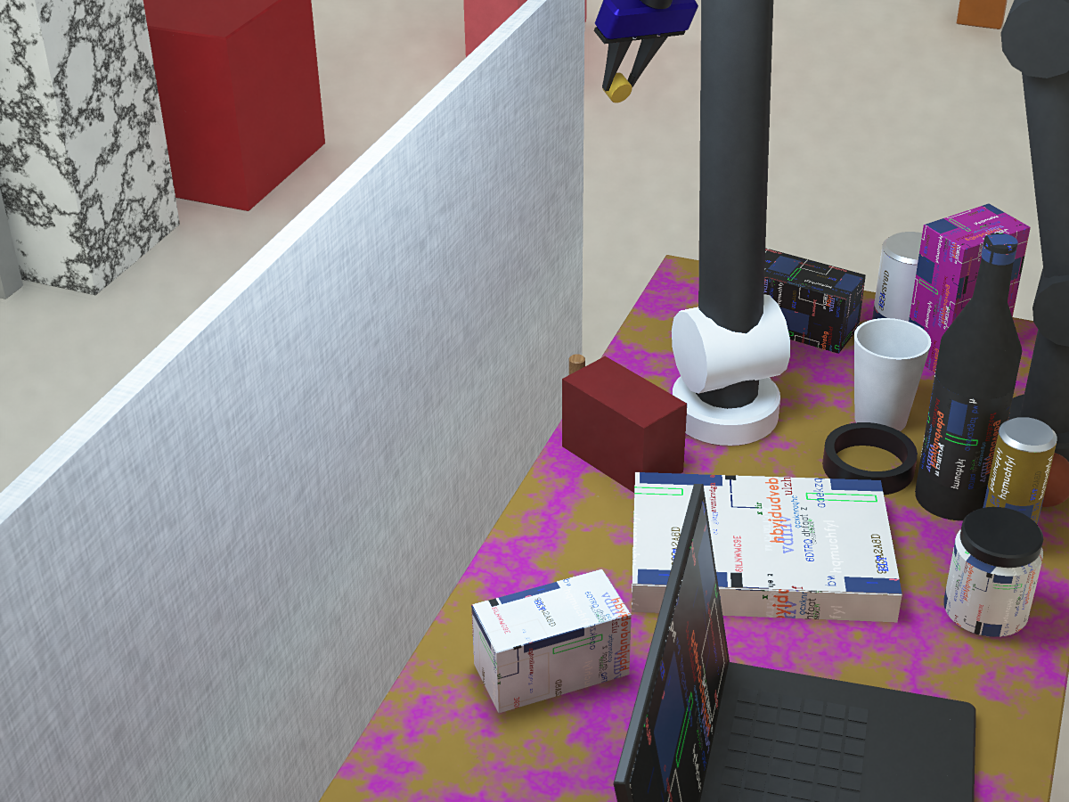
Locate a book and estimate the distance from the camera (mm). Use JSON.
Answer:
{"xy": [773, 544], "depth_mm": 1462}

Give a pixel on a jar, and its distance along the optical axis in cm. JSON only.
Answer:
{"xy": [993, 571], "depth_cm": 135.8}

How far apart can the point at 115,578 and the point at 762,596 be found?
60.0cm

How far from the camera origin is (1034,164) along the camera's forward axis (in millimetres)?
1465

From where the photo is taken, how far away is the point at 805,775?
4.131ft

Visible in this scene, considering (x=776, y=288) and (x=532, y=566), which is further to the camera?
(x=776, y=288)

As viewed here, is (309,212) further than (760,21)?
No

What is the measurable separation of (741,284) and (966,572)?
1.238 ft

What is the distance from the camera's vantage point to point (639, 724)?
1048 millimetres

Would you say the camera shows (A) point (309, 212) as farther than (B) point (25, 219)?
No

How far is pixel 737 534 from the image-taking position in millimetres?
1476

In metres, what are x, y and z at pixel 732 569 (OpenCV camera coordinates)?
(0.186, 0.158, 1.434)

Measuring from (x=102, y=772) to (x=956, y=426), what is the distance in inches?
33.22

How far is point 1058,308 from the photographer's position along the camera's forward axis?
1.508 metres

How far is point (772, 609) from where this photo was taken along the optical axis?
142.5 cm

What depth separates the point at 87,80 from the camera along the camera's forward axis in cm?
303.4

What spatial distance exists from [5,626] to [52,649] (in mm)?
62

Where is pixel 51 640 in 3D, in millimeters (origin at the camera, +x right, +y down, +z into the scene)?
(-335, 166, 1061)

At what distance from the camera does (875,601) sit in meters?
1.411
